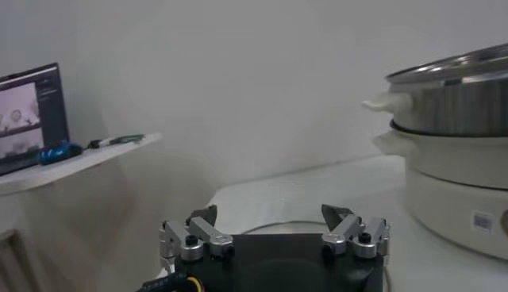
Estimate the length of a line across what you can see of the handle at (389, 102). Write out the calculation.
Physical size ≈ 6.9 cm
Opposite edges: (362, 102), (412, 102)
Size in pixels = 412 − 362 = 50 px
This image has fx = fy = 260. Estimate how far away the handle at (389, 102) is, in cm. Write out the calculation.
Distance = focal length × physical size ÷ size in pixels = 260 × 6.9 ÷ 50 = 35.9 cm
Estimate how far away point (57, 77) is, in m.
0.70
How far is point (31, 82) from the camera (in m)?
0.71
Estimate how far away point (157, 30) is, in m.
0.72
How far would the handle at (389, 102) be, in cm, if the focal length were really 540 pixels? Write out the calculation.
Distance = focal length × physical size ÷ size in pixels = 540 × 6.9 ÷ 50 = 74.5 cm
